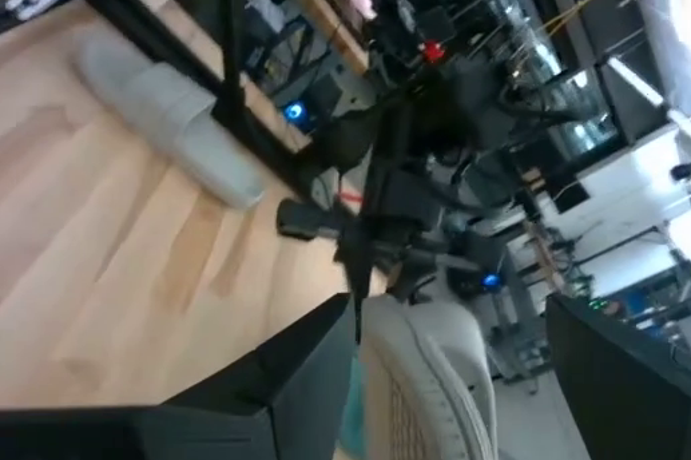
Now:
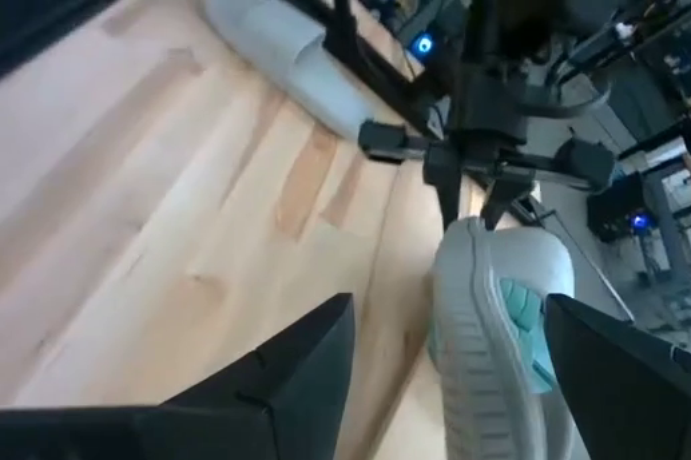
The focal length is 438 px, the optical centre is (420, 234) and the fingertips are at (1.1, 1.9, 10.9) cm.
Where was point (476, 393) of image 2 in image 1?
[445, 438]
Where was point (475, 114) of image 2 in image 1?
[392, 203]
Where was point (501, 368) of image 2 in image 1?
[460, 417]
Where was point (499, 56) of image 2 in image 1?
[407, 154]
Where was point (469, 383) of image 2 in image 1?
[438, 430]
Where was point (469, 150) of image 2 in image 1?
[383, 233]
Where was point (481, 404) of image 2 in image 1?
[449, 446]
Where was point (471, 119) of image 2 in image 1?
[388, 207]
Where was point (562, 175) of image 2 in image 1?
[456, 259]
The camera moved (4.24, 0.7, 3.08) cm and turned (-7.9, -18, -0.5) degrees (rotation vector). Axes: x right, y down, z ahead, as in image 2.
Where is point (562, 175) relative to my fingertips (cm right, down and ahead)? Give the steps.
Match in image 1: (456, 259)
Lens distortion: small
With the camera's turn undone = (456, 259) rotated by (7.9, 18, 0.5) degrees = (604, 199)
Shift in x = 604 − 562 = 42 px
Pixels from centre = 604 − 420 = 184 px
Depth = (focal length × move right − pixels from centre × move ahead) / shift = (438 × 4.24 − 184 × 3.08) / 42 = (1857.12 − 566.72) / 42 = 1290.4 / 42 = 30.7 cm
Right of the camera = (x − centre x) × depth / focal length = (562 − 420) × 30.7 / 438 = 10.0 cm
Down from the camera = (y − centre y) × depth / focal length = (175 − 234) × 30.7 / 438 = -4.1 cm
From the fingertips = (right, down, depth) − fingertips = (10.0, -4.1, 30.7) − (1.1, 1.9, 10.9) = (8.9, -6.0, 19.8) cm
Would the fingertips close on that exact spot? no
